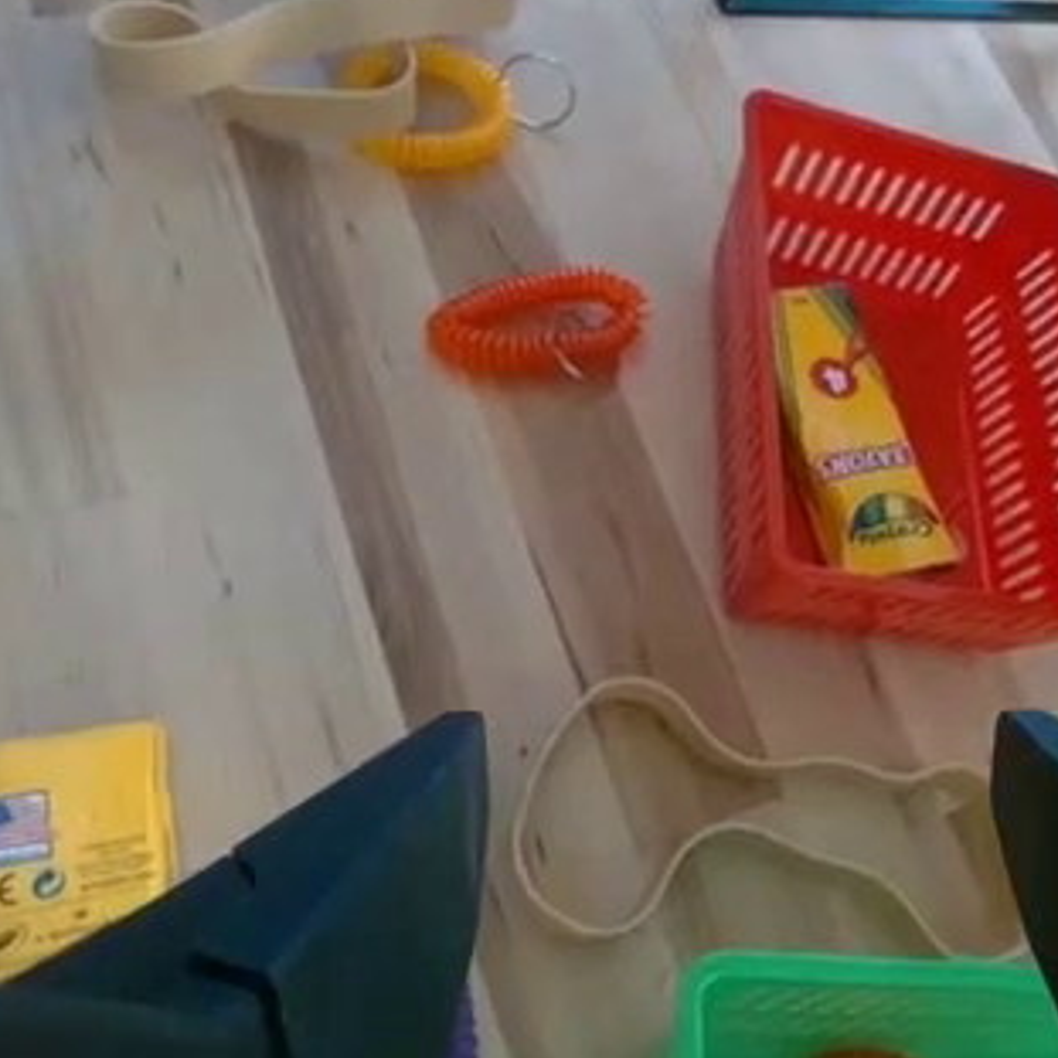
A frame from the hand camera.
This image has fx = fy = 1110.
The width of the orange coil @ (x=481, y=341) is 31 millimetres.
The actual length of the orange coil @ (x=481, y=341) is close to 62 millimetres.
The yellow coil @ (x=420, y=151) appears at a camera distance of 327 millimetres.
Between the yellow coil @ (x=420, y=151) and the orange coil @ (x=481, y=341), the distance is 69 millimetres.
